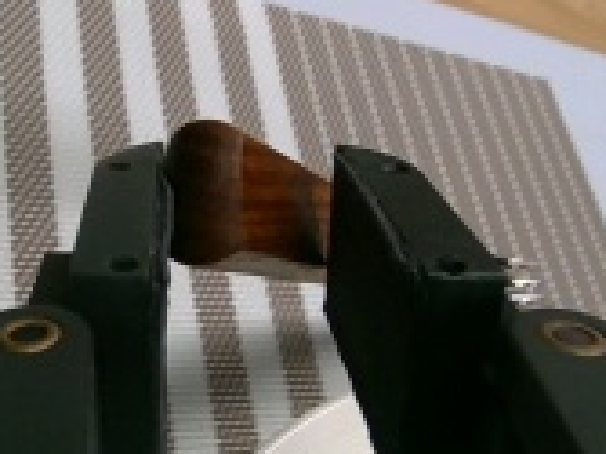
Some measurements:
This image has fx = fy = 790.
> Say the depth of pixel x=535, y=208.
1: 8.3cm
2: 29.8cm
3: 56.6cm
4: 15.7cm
2
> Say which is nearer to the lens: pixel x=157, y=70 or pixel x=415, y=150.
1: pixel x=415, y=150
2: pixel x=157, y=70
2
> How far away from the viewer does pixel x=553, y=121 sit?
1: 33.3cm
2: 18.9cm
1
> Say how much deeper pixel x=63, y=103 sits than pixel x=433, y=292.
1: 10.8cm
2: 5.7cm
1
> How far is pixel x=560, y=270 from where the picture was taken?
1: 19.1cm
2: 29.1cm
2
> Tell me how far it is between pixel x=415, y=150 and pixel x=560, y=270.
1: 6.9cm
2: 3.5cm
1
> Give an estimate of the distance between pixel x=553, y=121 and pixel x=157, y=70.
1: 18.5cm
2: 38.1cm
1
